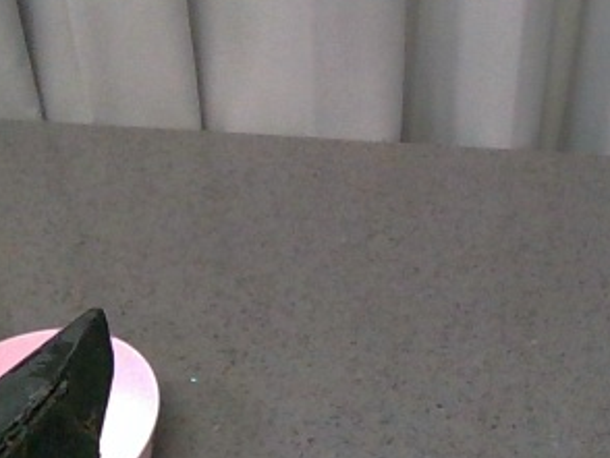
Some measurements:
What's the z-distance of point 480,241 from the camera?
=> 59.1 centimeters
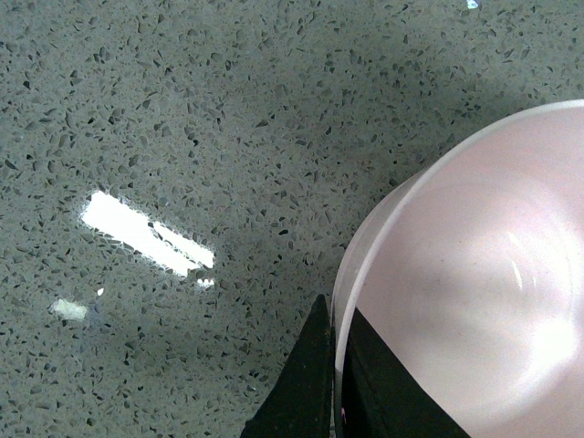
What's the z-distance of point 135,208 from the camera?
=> 11.7 centimeters
